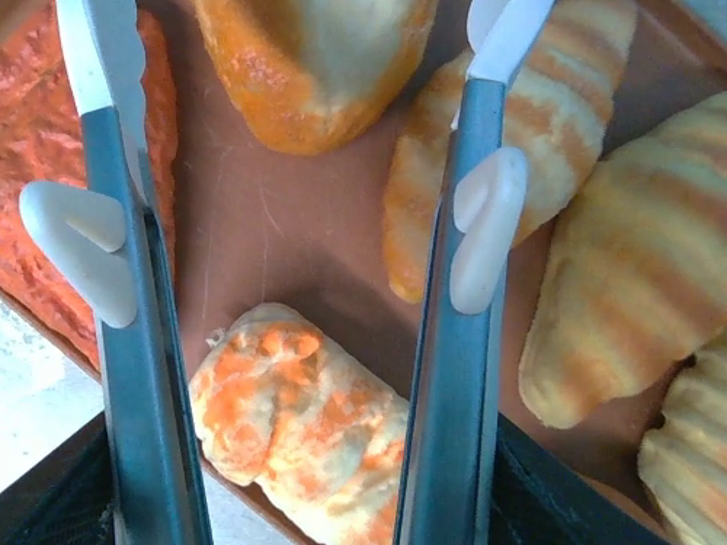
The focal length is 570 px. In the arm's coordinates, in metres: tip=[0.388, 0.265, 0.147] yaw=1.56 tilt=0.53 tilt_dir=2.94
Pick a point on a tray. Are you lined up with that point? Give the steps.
Tray: at (276, 225)
Spot straight below the gripper: (267, 347)
Error right in the image ≈ 0.007 m
Error up in the image ≈ 0.042 m
Image right, in the arm's axes = (cos(yaw), sin(yaw)) = (cos(1.56), sin(1.56)) = (0.011, 1.000)
Image up, in the arm's axes = (-sin(yaw), cos(yaw)) = (-1.000, 0.011)
Move = error right × image right + error up × image up = 0.007 × (0.011, 1.000) + 0.042 × (-1.000, 0.011) = (-0.042, 0.007) m
Target = tip + move = (0.388, 0.265) + (-0.042, 0.007) = (0.346, 0.272) m
Distance to move = √((-0.042)² + 0.007²) = 0.043 m
Lined up (within 0.02 m)? 0.043 ≥ 0.02, so no
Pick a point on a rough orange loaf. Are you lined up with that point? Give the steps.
Rough orange loaf: at (295, 420)
Spot straight below the gripper: (267, 347)
Error right in the image ≈ 0.009 m
Error up in the image ≈ -0.025 m
Image right, in the arm's axes = (cos(yaw), sin(yaw)) = (cos(1.56), sin(1.56)) = (0.011, 1.000)
Image up, in the arm's axes = (-sin(yaw), cos(yaw)) = (-1.000, 0.011)
Move = error right × image right + error up × image up = 0.009 × (0.011, 1.000) + (-0.025) × (-1.000, 0.011) = (0.025, 0.009) m
Target = tip + move = (0.388, 0.265) + (0.025, 0.009) = (0.413, 0.274) m
Distance to move = √(0.025² + 0.009²) = 0.027 m
Lined up (within 0.02 m)? 0.027 ≥ 0.02, so no
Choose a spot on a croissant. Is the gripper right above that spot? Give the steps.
Croissant: at (560, 105)
Spot straight below the gripper: (267, 347)
Error right in the image ≈ 0.098 m
Error up in the image ≈ 0.079 m
Image right, in the arm's axes = (cos(yaw), sin(yaw)) = (cos(1.56), sin(1.56)) = (0.011, 1.000)
Image up, in the arm's axes = (-sin(yaw), cos(yaw)) = (-1.000, 0.011)
Move = error right × image right + error up × image up = 0.098 × (0.011, 1.000) + 0.079 × (-1.000, 0.011) = (-0.078, 0.099) m
Target = tip + move = (0.388, 0.265) + (-0.078, 0.099) = (0.310, 0.364) m
Distance to move = √((-0.078)² + 0.099²) = 0.126 m
Lined up (within 0.02 m)? 0.126 ≥ 0.02, so no
